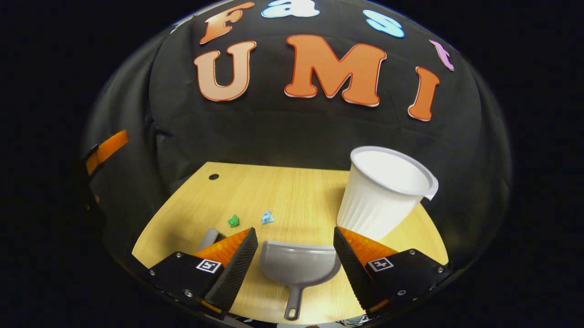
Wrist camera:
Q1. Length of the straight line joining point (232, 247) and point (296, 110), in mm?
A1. approximately 434 millimeters

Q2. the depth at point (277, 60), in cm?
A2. approximately 32.3 centimeters

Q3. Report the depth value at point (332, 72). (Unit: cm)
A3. approximately 32.4 centimeters

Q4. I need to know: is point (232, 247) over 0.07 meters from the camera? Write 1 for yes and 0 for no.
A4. 1

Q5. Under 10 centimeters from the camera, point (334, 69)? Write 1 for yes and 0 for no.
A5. 0

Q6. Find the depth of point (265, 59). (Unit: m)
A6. approximately 0.322 meters

